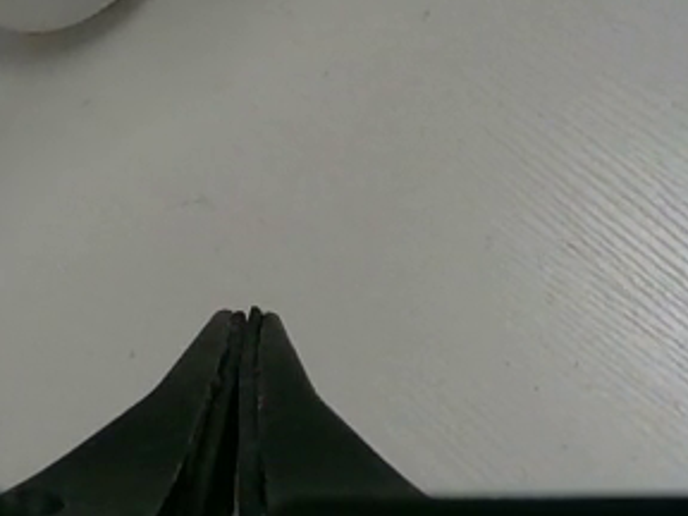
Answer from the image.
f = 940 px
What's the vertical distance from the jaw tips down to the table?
9.1 inches
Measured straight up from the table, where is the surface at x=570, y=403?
0.0 inches
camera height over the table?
14.2 inches
